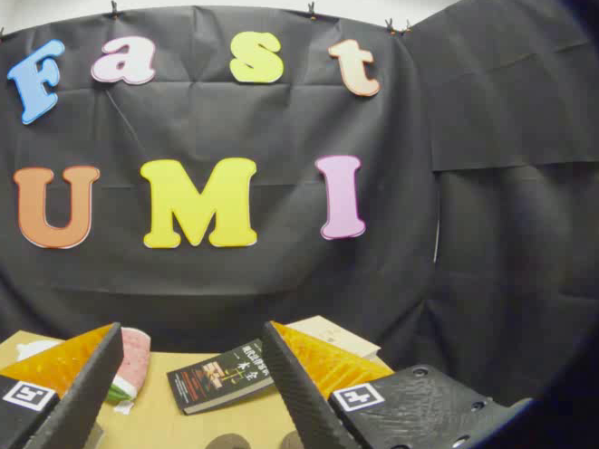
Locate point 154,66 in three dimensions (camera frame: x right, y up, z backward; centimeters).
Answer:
(-46.7, 64.0, -78.6)

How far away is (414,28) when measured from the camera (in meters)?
1.093

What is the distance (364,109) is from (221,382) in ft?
3.671

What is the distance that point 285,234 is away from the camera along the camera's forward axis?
37.23 inches

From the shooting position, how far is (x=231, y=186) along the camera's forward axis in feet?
2.910

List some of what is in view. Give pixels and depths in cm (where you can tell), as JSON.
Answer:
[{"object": "dark book", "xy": [221, 377], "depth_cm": 56.5}, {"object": "wooden table", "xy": [159, 444]}]

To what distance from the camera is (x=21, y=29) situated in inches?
22.30

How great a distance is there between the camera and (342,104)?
3.341 ft

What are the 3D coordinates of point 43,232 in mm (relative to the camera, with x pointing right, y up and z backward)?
(-817, -55, -682)

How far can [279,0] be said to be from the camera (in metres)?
0.987

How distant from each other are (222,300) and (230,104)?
738 millimetres

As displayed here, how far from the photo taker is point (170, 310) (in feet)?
2.738

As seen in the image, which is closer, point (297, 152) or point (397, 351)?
point (297, 152)

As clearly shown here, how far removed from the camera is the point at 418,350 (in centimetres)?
110.9

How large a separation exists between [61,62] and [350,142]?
1169mm

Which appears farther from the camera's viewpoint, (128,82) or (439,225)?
(439,225)

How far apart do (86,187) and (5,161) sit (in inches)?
15.18
